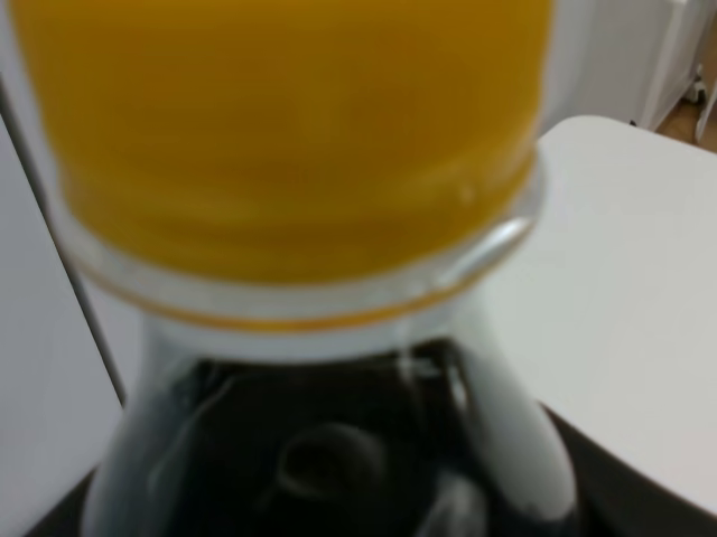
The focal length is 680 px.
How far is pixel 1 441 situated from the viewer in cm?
23.0

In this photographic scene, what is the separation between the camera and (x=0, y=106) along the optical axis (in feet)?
0.605

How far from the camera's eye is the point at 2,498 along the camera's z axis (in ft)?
0.739

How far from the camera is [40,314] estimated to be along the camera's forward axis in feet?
0.726

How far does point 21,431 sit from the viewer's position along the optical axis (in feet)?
0.764

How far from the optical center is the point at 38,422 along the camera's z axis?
23.7 centimetres

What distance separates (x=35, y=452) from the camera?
23.7 centimetres
